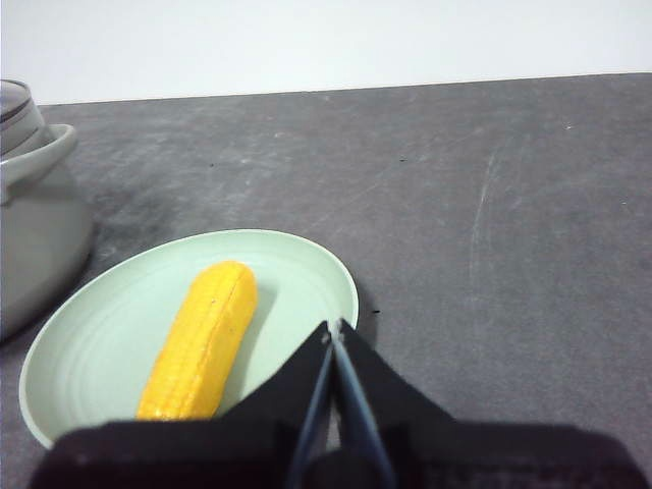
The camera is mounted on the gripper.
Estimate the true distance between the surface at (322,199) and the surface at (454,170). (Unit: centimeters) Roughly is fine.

14 centimeters

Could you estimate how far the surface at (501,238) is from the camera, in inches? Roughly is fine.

14 inches

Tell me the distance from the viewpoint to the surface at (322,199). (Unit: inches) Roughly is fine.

18 inches

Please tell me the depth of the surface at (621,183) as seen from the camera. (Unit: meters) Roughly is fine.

0.42 meters

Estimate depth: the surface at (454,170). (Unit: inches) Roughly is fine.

19 inches

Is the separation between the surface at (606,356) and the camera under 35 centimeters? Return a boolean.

True

